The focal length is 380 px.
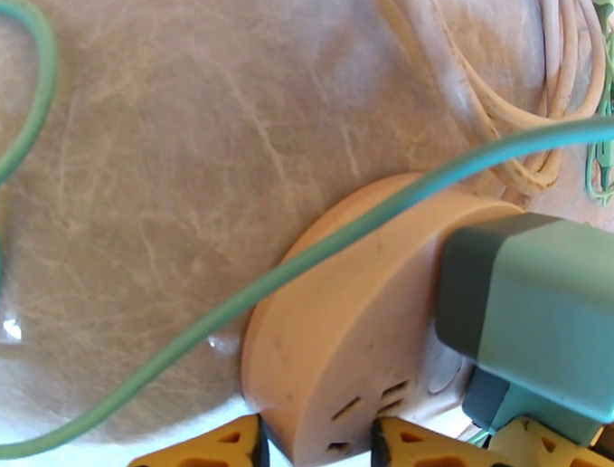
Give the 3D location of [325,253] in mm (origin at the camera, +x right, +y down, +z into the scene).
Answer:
(4, 4, 80)

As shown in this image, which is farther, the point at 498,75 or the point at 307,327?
the point at 498,75

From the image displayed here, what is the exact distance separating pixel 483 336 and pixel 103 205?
0.077 meters

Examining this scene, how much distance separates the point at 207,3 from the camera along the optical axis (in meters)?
0.059

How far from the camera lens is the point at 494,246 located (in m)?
0.065

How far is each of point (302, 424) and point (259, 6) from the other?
0.279 feet

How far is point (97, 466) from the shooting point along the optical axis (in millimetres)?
80

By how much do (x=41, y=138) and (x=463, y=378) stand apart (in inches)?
4.91

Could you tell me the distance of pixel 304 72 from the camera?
7.4 cm

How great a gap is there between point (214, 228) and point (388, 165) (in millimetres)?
46

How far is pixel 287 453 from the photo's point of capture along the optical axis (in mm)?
78

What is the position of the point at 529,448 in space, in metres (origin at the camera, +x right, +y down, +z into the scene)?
(0.056, 0.054, 0.071)

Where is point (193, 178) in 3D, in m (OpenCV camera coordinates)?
(-0.022, -0.011, 0.071)

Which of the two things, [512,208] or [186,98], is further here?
[512,208]

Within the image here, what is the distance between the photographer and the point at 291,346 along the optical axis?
0.254ft

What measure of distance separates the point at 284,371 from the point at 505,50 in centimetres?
11.9

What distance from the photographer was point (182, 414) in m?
0.089

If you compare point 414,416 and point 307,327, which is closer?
point 307,327

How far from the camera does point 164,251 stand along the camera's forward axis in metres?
0.073

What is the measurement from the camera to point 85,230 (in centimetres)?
6.3
